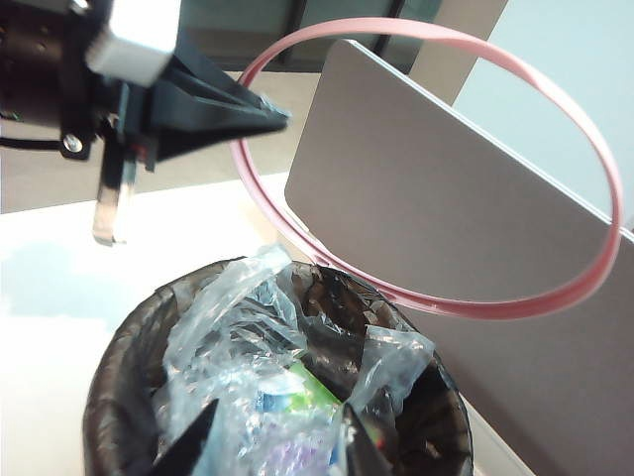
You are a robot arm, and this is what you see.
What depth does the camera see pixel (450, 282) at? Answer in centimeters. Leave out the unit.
62.1

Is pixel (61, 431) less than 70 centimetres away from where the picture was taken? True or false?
True

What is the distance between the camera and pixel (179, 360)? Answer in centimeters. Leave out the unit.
25.1

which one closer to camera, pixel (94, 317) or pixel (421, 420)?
pixel (421, 420)

